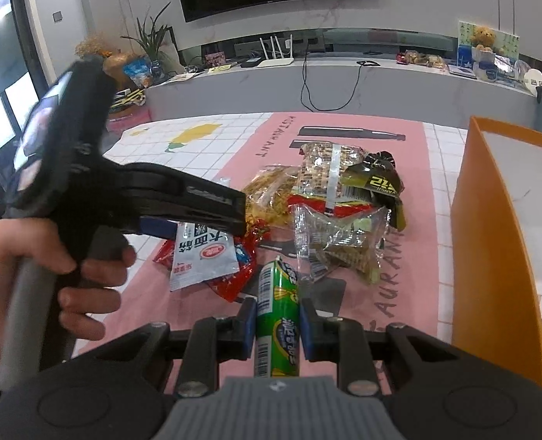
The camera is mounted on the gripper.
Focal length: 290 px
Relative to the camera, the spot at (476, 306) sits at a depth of 5.6 in.
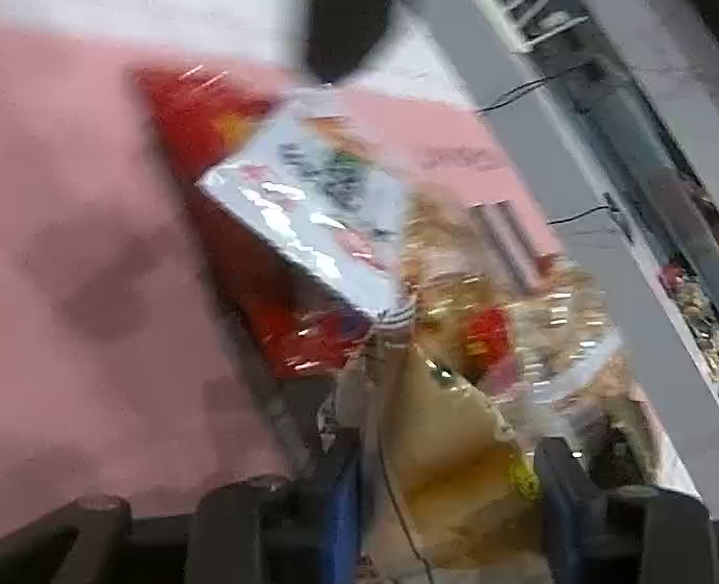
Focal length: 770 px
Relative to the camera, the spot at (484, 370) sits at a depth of 10.6 in.
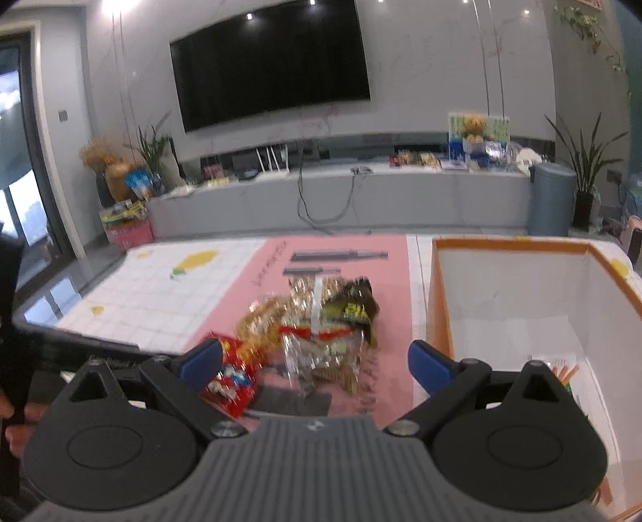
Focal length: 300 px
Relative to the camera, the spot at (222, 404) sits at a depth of 10.3 in.
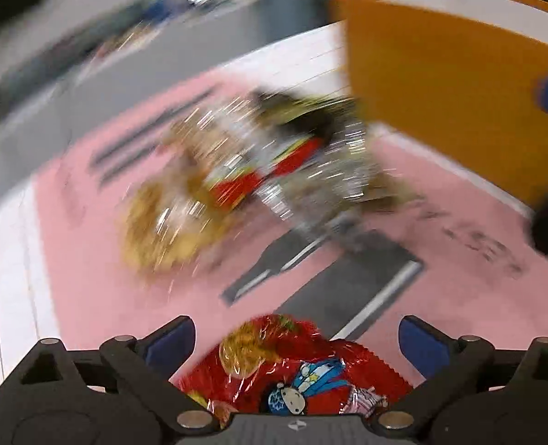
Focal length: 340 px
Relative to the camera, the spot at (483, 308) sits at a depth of 5.9 in.
